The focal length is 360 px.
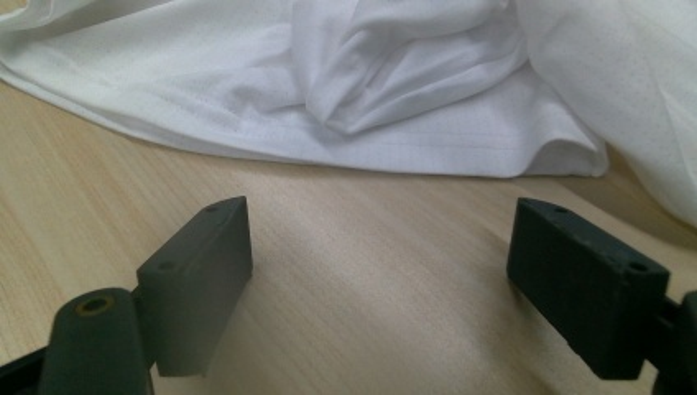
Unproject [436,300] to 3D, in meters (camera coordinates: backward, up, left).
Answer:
(-0.101, -0.029, -0.025)

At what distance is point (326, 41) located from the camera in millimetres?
129

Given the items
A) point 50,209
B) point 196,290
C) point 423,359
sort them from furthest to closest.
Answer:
point 50,209 > point 423,359 > point 196,290

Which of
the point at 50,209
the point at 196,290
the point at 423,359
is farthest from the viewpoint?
the point at 50,209

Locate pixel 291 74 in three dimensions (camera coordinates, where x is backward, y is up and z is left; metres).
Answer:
(-0.135, 0.046, 0.021)

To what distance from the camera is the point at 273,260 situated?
0.11m

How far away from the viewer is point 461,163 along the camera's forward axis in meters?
0.12

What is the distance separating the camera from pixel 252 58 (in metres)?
0.14

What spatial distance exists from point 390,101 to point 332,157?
0.03 metres

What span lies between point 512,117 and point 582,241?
0.237 feet

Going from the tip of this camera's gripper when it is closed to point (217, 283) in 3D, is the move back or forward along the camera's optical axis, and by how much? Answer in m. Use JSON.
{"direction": "back", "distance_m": 0.041}

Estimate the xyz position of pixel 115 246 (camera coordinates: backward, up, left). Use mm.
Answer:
(-108, -15, 71)

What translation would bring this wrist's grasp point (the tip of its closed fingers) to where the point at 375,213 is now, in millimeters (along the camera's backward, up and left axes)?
(-2, 1, 0)

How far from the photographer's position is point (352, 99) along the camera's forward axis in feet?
0.42

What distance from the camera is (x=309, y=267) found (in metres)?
0.10

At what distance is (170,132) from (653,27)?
0.617ft

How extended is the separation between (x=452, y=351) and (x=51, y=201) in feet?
0.43

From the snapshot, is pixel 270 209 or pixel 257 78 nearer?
pixel 270 209

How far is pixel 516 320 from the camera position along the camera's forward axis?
9.8cm

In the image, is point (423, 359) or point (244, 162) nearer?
point (423, 359)

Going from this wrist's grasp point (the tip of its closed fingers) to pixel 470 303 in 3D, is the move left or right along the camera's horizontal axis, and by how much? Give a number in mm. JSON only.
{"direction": "right", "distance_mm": 26}

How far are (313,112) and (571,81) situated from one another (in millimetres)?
82

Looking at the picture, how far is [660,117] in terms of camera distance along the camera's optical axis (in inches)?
3.96

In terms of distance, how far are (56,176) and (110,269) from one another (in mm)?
44

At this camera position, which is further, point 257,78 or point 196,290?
point 257,78

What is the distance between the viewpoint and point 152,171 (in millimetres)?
122

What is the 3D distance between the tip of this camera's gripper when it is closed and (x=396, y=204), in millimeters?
9
